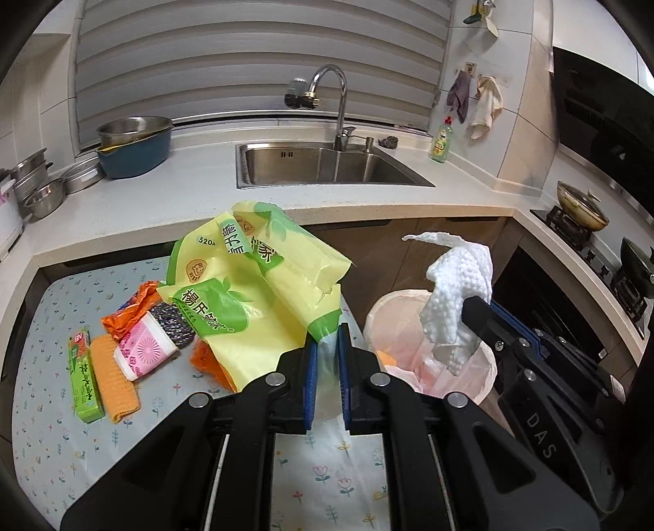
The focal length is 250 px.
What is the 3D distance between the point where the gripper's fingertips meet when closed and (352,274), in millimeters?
564

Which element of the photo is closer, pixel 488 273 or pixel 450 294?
pixel 450 294

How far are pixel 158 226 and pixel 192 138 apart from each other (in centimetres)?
57.4

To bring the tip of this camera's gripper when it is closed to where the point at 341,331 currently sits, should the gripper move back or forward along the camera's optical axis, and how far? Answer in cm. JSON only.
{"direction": "back", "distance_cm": 1.9}

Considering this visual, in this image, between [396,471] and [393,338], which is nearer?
[396,471]

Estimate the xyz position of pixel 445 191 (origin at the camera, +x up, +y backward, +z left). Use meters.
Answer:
(0.225, -0.689, -0.359)

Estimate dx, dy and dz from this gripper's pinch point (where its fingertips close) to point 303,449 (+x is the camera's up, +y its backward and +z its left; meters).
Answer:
(-0.167, -0.090, 0.026)

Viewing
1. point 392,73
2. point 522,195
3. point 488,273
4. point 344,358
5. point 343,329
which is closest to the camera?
point 344,358

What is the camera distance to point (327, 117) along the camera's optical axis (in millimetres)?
941

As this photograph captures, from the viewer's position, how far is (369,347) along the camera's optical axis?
336 millimetres

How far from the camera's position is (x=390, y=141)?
0.977 meters

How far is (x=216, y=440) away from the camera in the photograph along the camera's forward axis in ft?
0.197

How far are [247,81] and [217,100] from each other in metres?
0.134

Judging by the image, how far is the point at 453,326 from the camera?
0.115 metres

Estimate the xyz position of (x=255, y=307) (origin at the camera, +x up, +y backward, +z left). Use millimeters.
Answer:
(-25, -142, 42)

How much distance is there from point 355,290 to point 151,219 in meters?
0.572

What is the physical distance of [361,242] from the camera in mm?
618

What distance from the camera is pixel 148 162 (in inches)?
22.33

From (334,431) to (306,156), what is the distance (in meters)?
0.897

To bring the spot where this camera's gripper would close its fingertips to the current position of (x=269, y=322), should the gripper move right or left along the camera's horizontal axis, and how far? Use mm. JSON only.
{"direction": "left", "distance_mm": 33}

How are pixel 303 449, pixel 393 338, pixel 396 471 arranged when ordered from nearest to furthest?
pixel 396 471 → pixel 303 449 → pixel 393 338

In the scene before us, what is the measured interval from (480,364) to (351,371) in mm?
421

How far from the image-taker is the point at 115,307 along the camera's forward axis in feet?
1.036

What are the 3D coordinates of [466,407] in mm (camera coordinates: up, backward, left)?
(-44, -60, -43)

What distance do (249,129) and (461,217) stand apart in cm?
80.4

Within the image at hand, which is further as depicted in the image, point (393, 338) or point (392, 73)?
point (392, 73)

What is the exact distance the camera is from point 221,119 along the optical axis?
79.7cm
